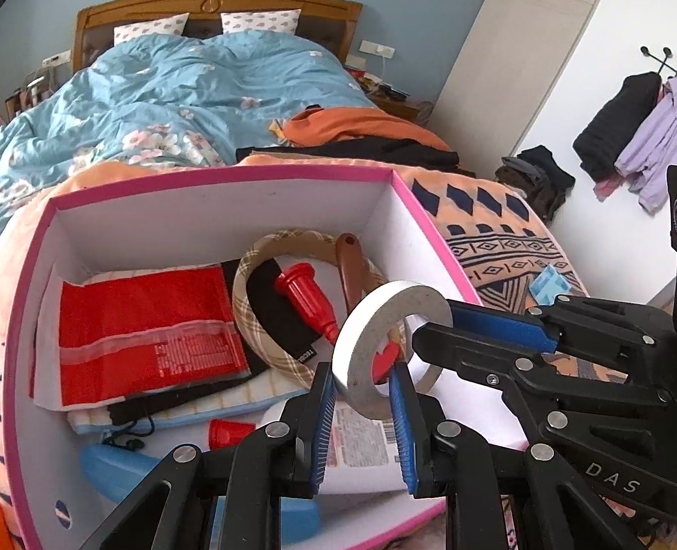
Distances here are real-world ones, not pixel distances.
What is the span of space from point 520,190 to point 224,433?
1603 millimetres

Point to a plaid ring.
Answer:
(259,256)

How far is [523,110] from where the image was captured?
1417 mm

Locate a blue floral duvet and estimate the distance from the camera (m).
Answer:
(187,91), 0.747 m

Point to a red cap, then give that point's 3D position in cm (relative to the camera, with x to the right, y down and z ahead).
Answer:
(230, 434), at (-6.9, 9.7, 16.5)

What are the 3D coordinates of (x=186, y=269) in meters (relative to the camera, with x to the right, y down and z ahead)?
(-0.128, -0.006, 0.238)

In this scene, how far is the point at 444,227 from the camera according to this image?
0.41 meters

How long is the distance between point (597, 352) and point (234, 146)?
2.401ft

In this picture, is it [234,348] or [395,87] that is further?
[395,87]

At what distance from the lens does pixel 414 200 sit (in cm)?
23.8

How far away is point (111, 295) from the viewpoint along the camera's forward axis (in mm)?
191

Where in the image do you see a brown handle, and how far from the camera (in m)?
[354, 261], 0.274 m

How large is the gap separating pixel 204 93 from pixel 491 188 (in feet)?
2.75

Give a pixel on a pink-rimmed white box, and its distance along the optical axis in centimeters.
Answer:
[212, 176], 20.7 centimeters

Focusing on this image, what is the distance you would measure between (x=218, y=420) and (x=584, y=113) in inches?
73.64

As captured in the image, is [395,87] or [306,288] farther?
[395,87]

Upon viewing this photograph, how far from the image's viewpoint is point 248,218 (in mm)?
249

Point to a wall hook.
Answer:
[667,52]

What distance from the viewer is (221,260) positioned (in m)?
0.27

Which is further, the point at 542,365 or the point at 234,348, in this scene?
the point at 234,348

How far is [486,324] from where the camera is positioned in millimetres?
126

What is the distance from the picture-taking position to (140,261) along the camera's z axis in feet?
0.75

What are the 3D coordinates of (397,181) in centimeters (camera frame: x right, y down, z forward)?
(5.0, -8.0, 25.3)
